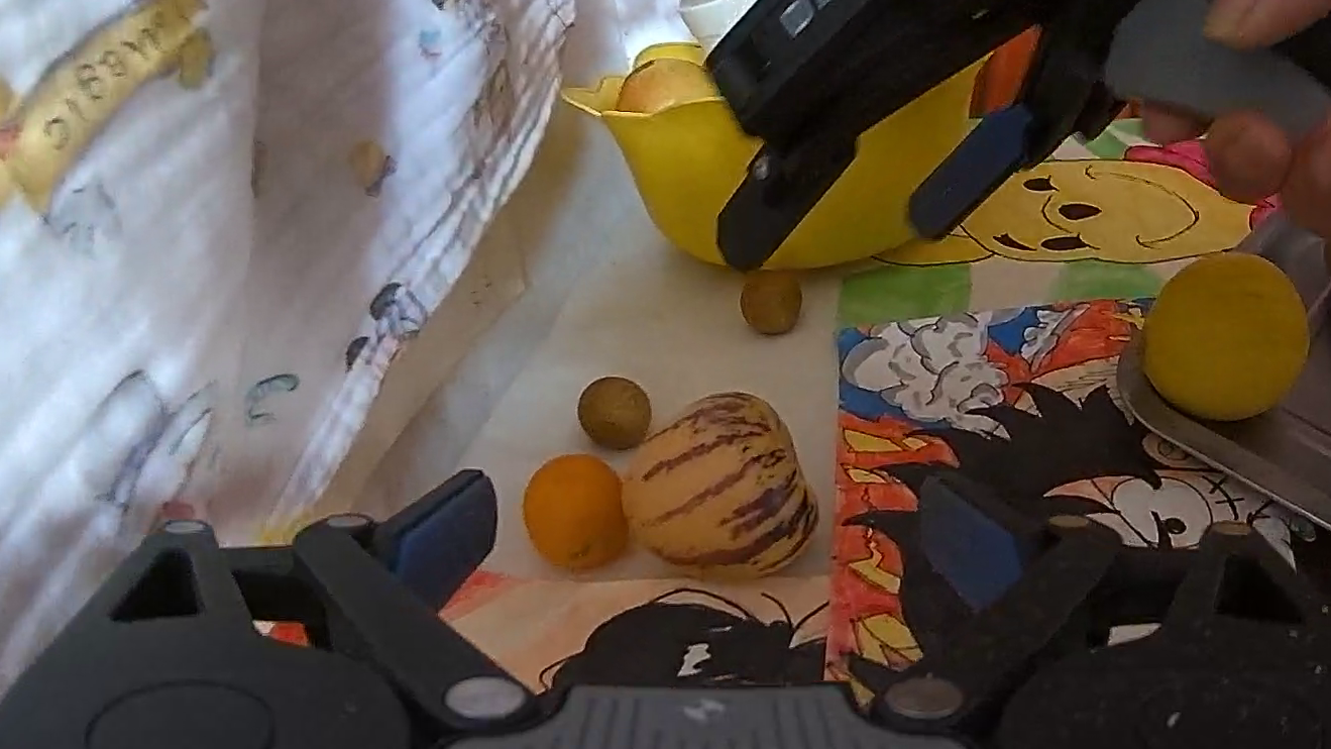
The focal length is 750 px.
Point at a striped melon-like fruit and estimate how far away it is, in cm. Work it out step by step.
Location: (717, 498)
Endpoints: (631, 526), (798, 462)
Span in pixels = sqrt((798 - 631)^2 + (526 - 462)^2) = 179 px
True span ≈ 4.7 cm
Distance = focal length * true span / span in pixels = 750 * 4.7 / 179 = 19.7 cm
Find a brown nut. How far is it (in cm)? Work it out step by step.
Location: (774, 297)
Endpoints: (770, 272), (770, 334)
Span in pixels = 334 - 272 = 62 px
True span ≈ 2.7 cm
Distance = focal length * true span / span in pixels = 750 * 2.7 / 62 = 32.7 cm
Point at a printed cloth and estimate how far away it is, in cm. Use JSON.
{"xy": [235, 1], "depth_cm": 13.4}
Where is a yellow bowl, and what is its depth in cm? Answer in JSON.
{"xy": [689, 151], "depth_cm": 31.4}
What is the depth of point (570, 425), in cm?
28.5
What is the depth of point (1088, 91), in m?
0.157
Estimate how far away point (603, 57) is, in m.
0.419
